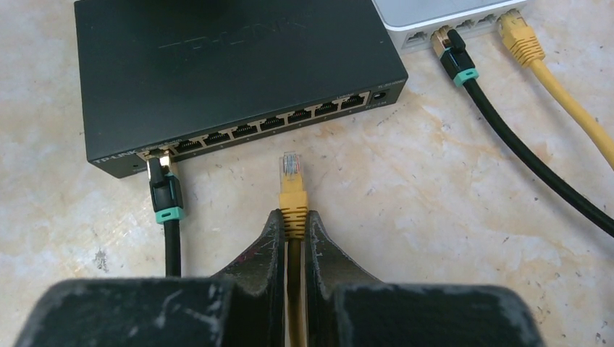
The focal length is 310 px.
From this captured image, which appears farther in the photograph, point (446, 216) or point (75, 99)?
point (75, 99)

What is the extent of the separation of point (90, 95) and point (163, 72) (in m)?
0.036

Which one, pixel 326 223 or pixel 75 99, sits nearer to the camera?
pixel 326 223

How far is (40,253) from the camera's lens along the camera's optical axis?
152mm

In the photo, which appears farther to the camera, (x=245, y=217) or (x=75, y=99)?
(x=75, y=99)

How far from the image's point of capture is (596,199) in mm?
161

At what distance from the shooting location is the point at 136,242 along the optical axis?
0.154 meters

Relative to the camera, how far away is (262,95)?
0.501 ft

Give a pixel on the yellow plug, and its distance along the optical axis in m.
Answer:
[292, 184], 0.148 m

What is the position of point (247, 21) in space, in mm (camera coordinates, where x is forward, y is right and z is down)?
(167, -32, -83)

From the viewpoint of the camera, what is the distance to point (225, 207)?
0.160 metres

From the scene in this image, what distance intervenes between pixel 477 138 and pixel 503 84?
42 mm

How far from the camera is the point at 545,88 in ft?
0.603

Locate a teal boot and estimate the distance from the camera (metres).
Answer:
(165, 191), 0.146 metres

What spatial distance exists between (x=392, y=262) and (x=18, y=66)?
24.5 cm

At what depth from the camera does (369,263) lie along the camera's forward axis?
0.151 metres

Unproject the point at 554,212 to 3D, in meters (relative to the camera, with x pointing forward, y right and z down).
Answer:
(0.159, 0.127, 0.019)

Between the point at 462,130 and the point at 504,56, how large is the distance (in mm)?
62

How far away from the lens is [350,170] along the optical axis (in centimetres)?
16.6
